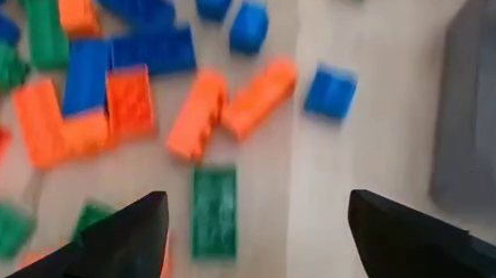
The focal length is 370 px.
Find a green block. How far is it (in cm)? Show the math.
Location: (214, 210)
Edge pixels: (214, 165), (214, 260)
Apparent size = 260 − 165 = 95 px
True size ≈ 6.4 cm
Distance from the camera = focal length × true size / apparent size = 370 × 6.4 / 95 = 24.9 cm
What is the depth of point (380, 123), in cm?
28.8
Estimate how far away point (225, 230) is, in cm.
24.8
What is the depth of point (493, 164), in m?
0.28
